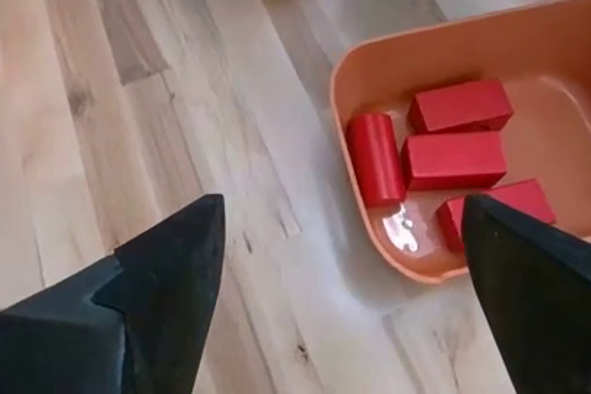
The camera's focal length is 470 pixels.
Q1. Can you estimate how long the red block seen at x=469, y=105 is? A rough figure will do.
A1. Roughly 0.07 m.

